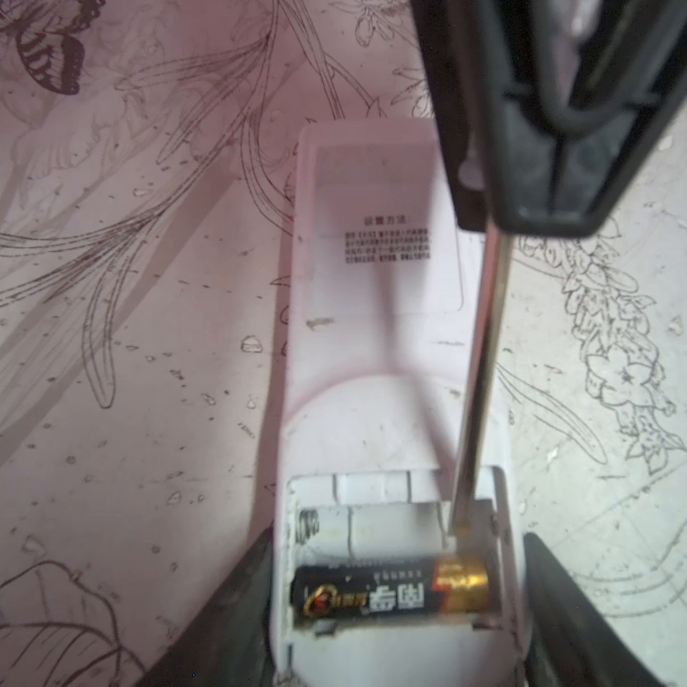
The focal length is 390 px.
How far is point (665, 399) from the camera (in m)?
0.11
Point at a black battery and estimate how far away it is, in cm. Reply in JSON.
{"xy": [426, 585], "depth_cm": 8.5}
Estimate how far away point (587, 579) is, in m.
0.10
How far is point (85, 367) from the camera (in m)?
0.12
